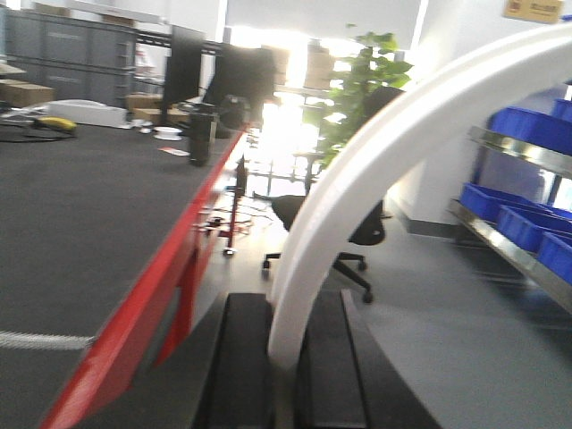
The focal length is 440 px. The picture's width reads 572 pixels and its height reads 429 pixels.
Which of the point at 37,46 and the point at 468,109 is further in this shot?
the point at 37,46

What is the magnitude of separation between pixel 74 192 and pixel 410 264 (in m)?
2.039

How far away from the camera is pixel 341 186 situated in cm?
9.0

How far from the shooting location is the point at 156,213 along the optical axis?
1.027m

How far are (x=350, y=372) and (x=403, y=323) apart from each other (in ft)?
6.883

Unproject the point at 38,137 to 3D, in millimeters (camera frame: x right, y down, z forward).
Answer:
(-791, -198, 1508)

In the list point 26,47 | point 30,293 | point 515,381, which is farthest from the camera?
point 26,47

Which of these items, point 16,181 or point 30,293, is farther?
point 16,181

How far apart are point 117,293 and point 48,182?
0.573 m

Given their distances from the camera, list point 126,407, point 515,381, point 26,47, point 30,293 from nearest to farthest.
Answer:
1. point 126,407
2. point 30,293
3. point 515,381
4. point 26,47

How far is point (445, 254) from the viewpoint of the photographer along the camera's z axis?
9.258 feet

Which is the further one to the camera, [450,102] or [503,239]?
[503,239]

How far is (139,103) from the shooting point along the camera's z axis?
217.4cm

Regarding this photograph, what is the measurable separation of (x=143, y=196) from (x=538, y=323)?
2.028 metres

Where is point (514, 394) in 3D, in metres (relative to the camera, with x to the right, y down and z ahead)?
(0.898, 0.742, 1.664)

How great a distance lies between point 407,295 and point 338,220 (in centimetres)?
233.7

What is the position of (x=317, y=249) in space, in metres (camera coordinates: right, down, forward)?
(0.009, 0.011, 0.088)

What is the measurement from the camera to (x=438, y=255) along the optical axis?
2.793 meters

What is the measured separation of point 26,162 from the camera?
1291mm

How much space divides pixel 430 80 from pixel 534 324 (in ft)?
8.133

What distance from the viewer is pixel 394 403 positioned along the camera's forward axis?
7.4 cm

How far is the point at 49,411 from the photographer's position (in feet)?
1.574

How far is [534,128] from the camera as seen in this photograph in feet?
7.171
